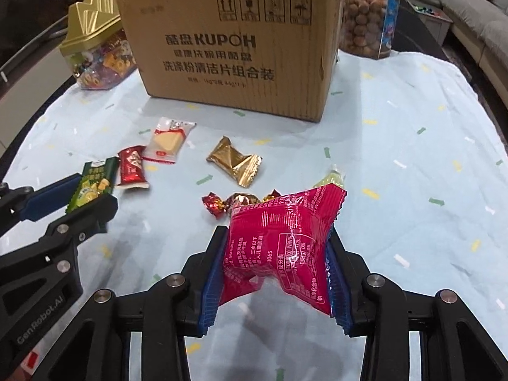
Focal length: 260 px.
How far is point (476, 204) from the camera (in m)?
0.189
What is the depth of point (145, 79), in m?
0.292
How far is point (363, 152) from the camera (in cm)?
23.8
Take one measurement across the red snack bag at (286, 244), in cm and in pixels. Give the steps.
Physical span ≈ 3.8 cm
Opposite edges: (228, 238), (325, 249)
Span in pixels = √((325 − 228)² + (249 − 238)²) = 98 px
